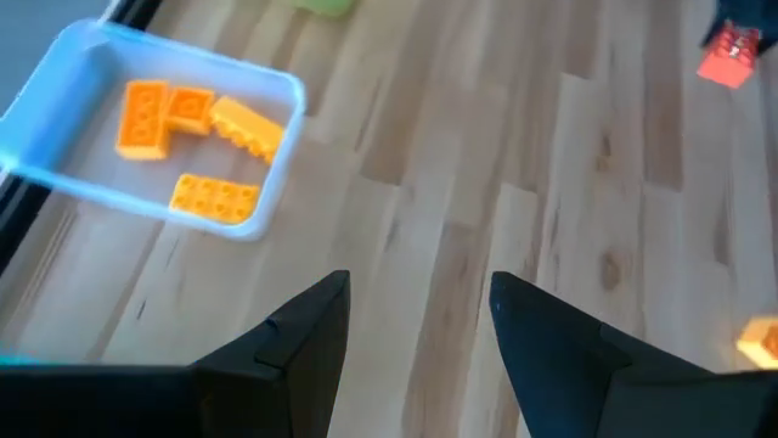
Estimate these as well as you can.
<question>More than 6 cm wide: is that true of the orange block at x=144, y=138? Format: JSON</question>
<answer>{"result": false}</answer>
<question>Give me a length estimate for the orange block at x=144, y=138. Measure in cm. Format: JSON</question>
<answer>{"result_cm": 6.6}</answer>
<question>Quick one: depth of the orange block at x=144, y=138, in cm? Format: JSON</question>
<answer>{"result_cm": 31.2}</answer>
